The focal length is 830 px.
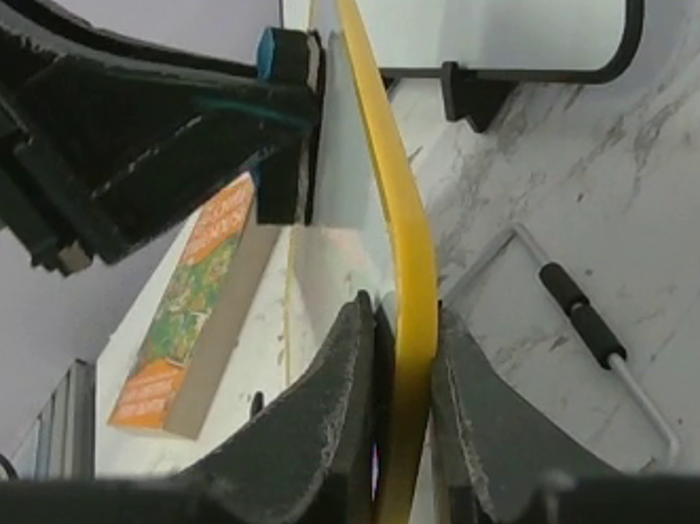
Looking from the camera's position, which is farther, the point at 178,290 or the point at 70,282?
the point at 70,282

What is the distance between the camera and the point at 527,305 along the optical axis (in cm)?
33.6

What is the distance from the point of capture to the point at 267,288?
0.572 meters

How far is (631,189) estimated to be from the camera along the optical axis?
12.40 inches

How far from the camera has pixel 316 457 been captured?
0.273 feet

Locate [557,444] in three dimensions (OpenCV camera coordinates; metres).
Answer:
(0.021, 0.019, 0.085)

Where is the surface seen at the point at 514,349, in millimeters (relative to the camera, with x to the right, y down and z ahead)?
(67, 35, 331)

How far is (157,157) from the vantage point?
27.3 cm

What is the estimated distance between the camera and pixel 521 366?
0.323 metres

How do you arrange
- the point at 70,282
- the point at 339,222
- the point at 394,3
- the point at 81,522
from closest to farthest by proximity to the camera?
1. the point at 81,522
2. the point at 339,222
3. the point at 394,3
4. the point at 70,282

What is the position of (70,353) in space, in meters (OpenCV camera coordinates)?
(-0.298, 0.097, 0.923)

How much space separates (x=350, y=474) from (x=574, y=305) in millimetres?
244

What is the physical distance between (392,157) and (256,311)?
0.434 metres

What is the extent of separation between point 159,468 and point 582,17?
41.9cm

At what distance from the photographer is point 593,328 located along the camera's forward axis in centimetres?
29.3

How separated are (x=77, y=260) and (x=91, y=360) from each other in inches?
27.48

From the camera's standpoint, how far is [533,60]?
14.03 inches

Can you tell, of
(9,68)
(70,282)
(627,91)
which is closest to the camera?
(9,68)

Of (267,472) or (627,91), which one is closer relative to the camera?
(267,472)

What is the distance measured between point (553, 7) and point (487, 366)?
0.266 meters

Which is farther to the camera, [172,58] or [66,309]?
[66,309]

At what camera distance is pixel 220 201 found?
26.26 inches

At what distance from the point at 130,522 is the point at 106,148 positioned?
248mm
